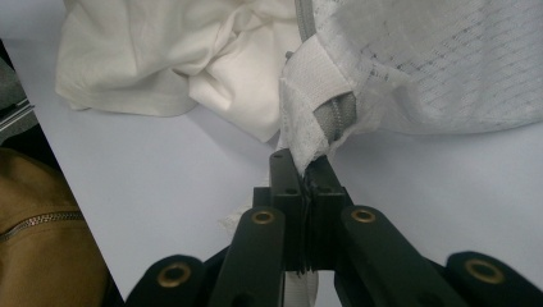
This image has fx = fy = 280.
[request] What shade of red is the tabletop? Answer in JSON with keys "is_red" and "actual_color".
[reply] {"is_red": false, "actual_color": "white"}
[request] I'd like to know the distance between the point at (45, 244) and the point at (141, 120). [inches] A rough figure will do.
[reply] 5in
[request] Let me know the depth of the point at (68, 141). [inches] A rough figure will do.
[reply] 9in
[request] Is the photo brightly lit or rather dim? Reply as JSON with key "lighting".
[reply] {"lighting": "rather dim"}
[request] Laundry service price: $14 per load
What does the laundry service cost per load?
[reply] $14
[request] Is it the case that the point at (192, 51) lies farther from the camera than the point at (141, 120)? Answer yes or no.
[reply] No
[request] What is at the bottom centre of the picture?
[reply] A black gripper
[request] does the point at (528, 163) sit closer to the lens than the point at (45, 244) does
Answer yes or no.
[reply] Yes
